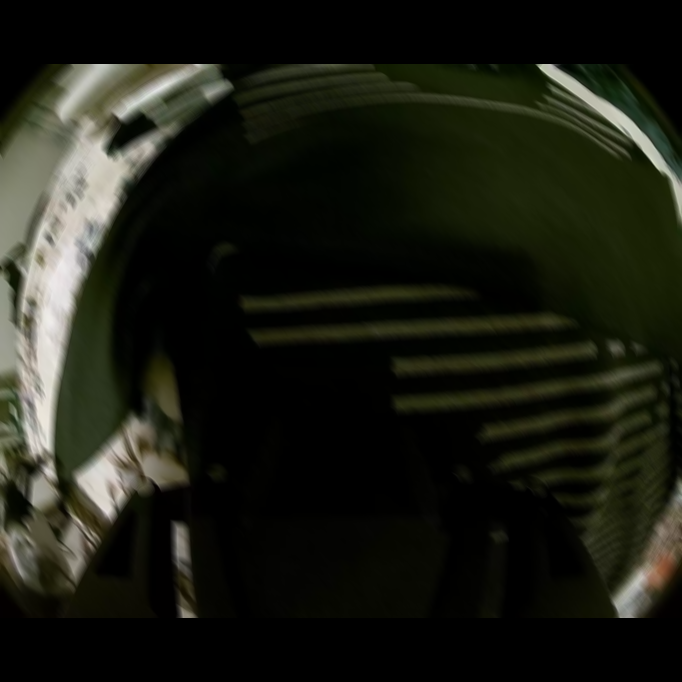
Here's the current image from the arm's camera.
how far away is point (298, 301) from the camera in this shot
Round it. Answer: 12 cm
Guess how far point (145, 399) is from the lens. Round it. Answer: 13 cm
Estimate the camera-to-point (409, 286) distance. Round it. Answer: 12 cm
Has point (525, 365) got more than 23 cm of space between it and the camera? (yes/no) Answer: No
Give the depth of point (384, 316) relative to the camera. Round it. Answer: 12 cm
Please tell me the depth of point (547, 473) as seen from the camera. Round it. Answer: 10 cm
